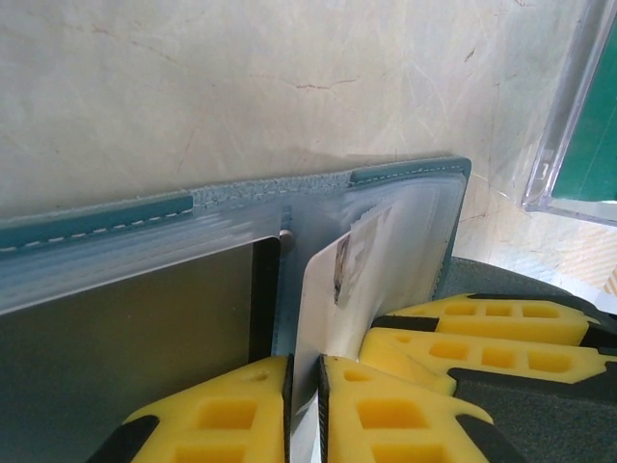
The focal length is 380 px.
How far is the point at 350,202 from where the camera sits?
99 mm

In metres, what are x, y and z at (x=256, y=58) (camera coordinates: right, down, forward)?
(-0.009, -0.033, 0.071)

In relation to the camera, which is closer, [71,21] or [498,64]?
[71,21]

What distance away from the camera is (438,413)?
0.06 metres

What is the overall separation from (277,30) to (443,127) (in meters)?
0.07

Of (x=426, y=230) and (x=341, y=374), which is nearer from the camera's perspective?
(x=341, y=374)

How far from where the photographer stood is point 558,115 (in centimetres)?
16.7

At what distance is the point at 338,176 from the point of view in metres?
0.10

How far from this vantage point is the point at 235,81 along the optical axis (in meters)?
0.07

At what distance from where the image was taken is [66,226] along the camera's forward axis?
61 mm

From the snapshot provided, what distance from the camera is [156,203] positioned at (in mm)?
69

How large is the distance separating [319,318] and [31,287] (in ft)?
0.20

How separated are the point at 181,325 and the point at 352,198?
5.2cm

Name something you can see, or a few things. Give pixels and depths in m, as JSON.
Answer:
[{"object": "white credit card", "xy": [333, 280], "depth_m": 0.095}]

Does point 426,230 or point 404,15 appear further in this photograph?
point 426,230

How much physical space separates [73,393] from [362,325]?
8.0 cm

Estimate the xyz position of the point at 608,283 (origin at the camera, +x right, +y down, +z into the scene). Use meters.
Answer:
(0.424, 0.070, 0.519)

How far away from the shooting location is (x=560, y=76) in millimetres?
156
